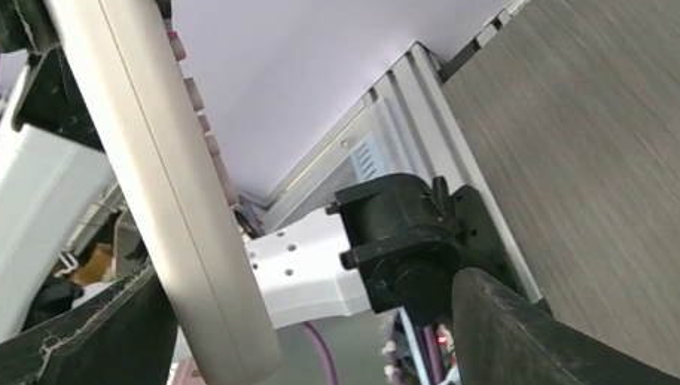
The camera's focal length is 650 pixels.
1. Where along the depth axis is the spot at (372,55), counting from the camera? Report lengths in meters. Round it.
The depth is 0.71 m.
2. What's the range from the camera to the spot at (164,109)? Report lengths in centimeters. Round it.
Roughly 10 cm.
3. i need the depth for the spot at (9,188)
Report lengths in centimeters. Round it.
31 cm.
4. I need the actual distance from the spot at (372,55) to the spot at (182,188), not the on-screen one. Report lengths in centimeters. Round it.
Close to 63 cm.
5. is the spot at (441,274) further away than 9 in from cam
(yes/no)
Yes
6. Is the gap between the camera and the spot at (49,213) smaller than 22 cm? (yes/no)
No
